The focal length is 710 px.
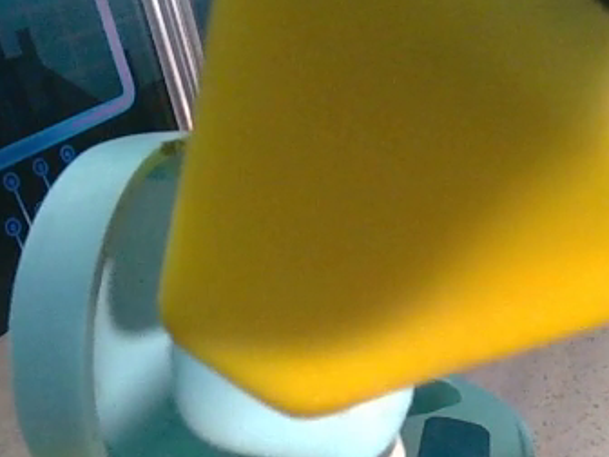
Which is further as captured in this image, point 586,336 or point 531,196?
point 586,336

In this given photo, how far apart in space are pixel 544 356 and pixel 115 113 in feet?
1.787

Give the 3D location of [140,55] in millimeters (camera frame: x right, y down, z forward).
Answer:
(-187, -197, 833)

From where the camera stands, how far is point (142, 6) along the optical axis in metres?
0.832

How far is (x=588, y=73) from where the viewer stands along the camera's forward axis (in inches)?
1.14

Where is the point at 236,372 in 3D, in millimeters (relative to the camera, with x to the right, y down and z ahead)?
(-5, 10, 48)

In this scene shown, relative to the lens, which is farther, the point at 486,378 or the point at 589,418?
the point at 486,378

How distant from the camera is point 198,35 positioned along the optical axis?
2.799 feet

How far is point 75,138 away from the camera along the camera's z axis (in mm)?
758

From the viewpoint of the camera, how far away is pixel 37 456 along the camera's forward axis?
6.4cm

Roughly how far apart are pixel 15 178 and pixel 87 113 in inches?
4.55

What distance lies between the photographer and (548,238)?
0.033 meters

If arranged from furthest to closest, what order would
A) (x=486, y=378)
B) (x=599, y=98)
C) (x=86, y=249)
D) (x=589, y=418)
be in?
(x=486, y=378) > (x=589, y=418) > (x=86, y=249) > (x=599, y=98)

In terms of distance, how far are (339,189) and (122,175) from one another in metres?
0.037

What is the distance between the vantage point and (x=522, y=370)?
1.505 ft

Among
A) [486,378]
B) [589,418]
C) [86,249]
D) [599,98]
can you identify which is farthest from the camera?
[486,378]

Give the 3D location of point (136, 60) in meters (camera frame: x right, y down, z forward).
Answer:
(-0.190, -0.190, 0.828)

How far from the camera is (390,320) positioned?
4.0 centimetres

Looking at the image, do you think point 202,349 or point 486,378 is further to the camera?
point 486,378

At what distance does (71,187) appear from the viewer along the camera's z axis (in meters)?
0.066
